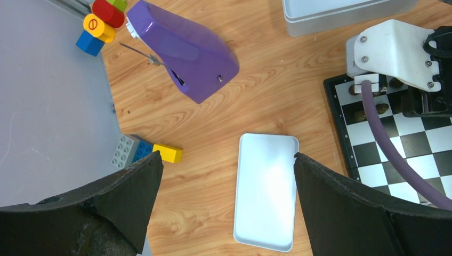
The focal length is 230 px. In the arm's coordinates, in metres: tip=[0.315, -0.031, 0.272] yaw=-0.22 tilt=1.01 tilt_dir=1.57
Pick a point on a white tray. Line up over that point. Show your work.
White tray: pixel (266, 194)
Going straight down, the gripper lands at: (276, 153)
Gap right in the picture: about -0.019 m
Gap up in the picture: about -0.070 m
Picture right, in the arm's axes = (cos(yaw), sin(yaw)) = (cos(-0.22), sin(-0.22)) = (0.976, -0.218)
Picture up, in the arm's axes = (-sin(yaw), cos(yaw)) = (0.218, 0.976)
Move = gap right * picture right + gap up * picture up = -0.019 * (0.976, -0.218) + (-0.070) * (0.218, 0.976) = (-0.034, -0.064) m
Goal = tip + move = (0.315, -0.031) + (-0.034, -0.064) = (0.281, -0.095) m
Length of the move = sqrt((-0.034)^2 + (-0.064)^2) = 0.072 m
Lined up to begin with (within 0.02 m)? 0.072 >= 0.02, so no
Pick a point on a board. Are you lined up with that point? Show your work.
Board: pixel (419, 134)
Going straight down, the gripper lands at: (276, 153)
Gap right in the picture: about 0.200 m
Gap up in the picture: about 0.028 m
Picture right, in the arm's axes = (cos(yaw), sin(yaw)) = (cos(-0.22), sin(-0.22)) = (0.976, -0.218)
Picture up, in the arm's axes = (-sin(yaw), cos(yaw)) = (0.218, 0.976)
Move = gap right * picture right + gap up * picture up = 0.200 * (0.976, -0.218) + 0.028 * (0.218, 0.976) = (0.201, -0.016) m
Goal = tip + move = (0.315, -0.031) + (0.201, -0.016) = (0.516, -0.047) m
Length of the move = sqrt(0.201^2 + (-0.016)^2) = 0.202 m
Lined up (within 0.02 m)? 0.202 >= 0.02, so no
